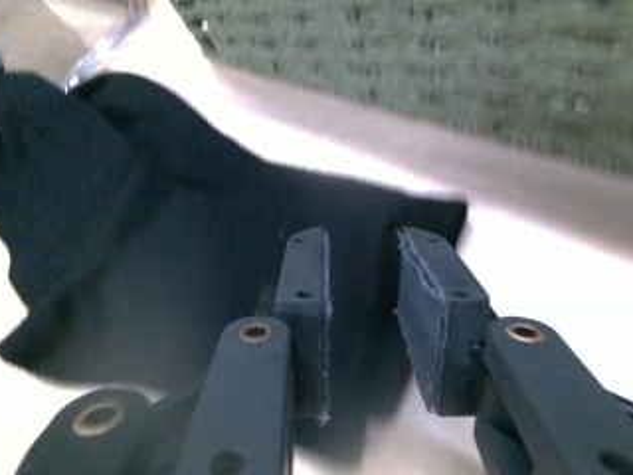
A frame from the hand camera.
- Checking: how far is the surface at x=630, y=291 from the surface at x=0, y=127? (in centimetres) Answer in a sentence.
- distance from the surface at x=630, y=291 to the surface at x=0, y=127 is roughly 27.9 cm
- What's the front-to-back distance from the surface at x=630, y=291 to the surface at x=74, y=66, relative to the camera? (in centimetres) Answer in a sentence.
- Relative to the camera, the surface at x=74, y=66 is deeper than the surface at x=630, y=291 by 18.3 cm.
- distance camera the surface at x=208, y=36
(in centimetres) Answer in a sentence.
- Looking through the camera, the surface at x=208, y=36 is about 21.9 cm away.
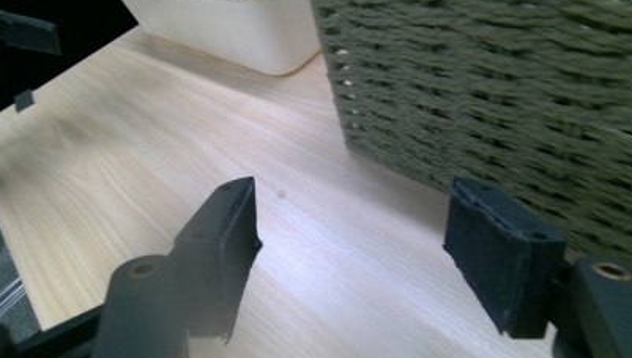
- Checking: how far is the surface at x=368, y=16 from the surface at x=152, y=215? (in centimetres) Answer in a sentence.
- distance from the surface at x=368, y=16 to the surface at x=152, y=215 is roughly 19.2 cm
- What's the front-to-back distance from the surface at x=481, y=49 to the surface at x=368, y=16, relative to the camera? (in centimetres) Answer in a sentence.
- Relative to the camera, the surface at x=368, y=16 is deeper than the surface at x=481, y=49 by 2.2 cm.
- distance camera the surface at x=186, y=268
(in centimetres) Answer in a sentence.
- Looking through the camera, the surface at x=186, y=268 is about 7.3 cm away.
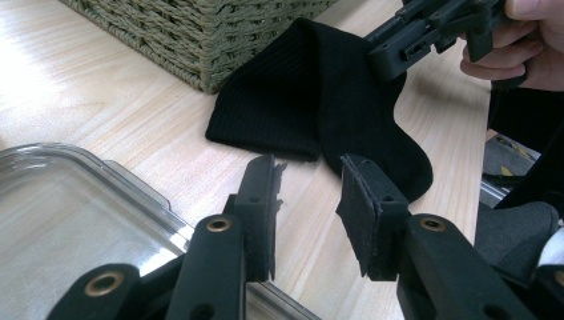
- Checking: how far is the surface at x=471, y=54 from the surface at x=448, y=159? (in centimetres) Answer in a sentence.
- distance from the surface at x=471, y=54 to the surface at x=448, y=159 is roughly 7.9 cm
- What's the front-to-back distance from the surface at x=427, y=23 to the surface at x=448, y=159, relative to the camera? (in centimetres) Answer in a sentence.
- Relative to the camera, the surface at x=448, y=159 is deeper than the surface at x=427, y=23 by 4.7 cm.
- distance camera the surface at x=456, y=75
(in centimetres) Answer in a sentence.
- Looking through the camera, the surface at x=456, y=75 is about 32.0 cm away.
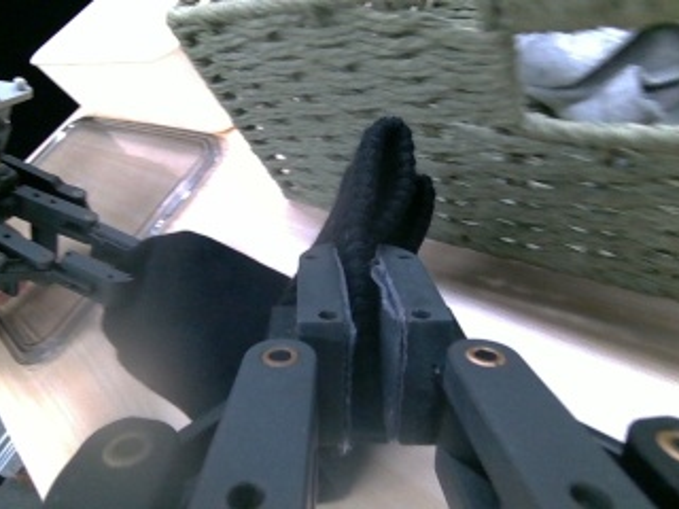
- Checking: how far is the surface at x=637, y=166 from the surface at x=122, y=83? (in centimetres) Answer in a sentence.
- distance from the surface at x=637, y=166 to the surface at x=122, y=83 is roughly 36.9 cm
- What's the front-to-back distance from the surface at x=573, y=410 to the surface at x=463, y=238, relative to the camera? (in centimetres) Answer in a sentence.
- Relative to the camera, the surface at x=463, y=238 is deeper than the surface at x=573, y=410 by 4.6 cm.
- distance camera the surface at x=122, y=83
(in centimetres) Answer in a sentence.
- Looking through the camera, the surface at x=122, y=83 is about 36.5 cm away.
